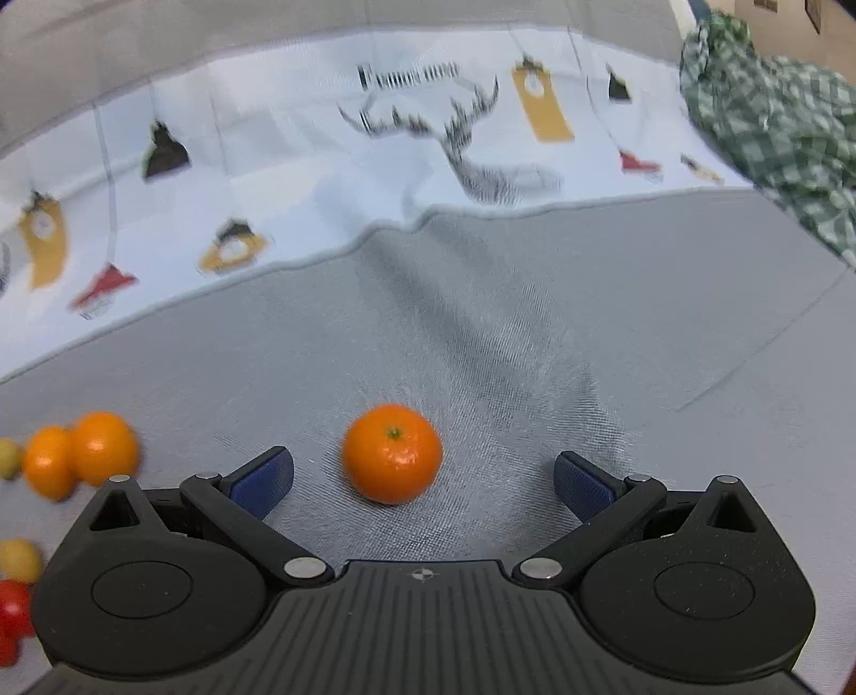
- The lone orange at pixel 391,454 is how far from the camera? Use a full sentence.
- From the viewpoint of this photo, the lone orange at pixel 391,454 is 14.0 cm away.
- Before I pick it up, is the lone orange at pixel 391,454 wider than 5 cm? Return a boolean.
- False
